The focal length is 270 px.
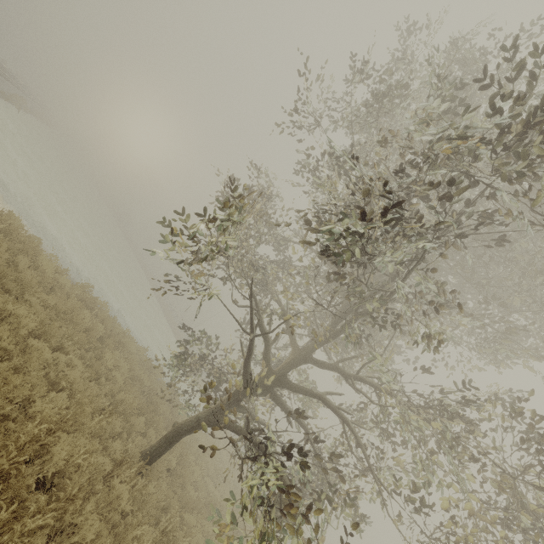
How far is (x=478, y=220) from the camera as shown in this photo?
490 cm

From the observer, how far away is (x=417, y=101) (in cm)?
1056

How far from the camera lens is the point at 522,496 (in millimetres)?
4883

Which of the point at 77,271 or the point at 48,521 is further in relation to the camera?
the point at 77,271

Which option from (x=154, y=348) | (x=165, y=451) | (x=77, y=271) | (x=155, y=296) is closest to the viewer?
(x=165, y=451)

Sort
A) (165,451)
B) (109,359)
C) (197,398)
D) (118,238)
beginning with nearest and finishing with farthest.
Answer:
(165,451), (109,359), (197,398), (118,238)

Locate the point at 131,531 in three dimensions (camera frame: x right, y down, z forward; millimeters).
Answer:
(-2406, 4442, 4652)

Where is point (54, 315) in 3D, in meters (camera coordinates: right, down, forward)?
(-5.92, 1.19, 7.41)

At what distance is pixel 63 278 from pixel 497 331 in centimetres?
1415

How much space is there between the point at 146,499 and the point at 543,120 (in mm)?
9339

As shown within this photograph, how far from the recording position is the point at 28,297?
6.96m

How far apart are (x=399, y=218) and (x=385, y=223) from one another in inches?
39.7

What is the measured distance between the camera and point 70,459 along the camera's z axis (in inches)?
177

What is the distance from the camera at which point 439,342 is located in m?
4.53

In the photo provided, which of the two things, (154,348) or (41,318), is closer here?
(41,318)

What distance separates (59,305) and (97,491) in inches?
191

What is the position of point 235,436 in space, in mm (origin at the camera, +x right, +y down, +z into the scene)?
(-3681, 16374, 27078)

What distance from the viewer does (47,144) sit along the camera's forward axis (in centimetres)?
3444

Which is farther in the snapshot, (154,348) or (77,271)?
(154,348)

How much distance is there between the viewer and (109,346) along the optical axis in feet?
30.8

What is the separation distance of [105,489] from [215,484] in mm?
9475
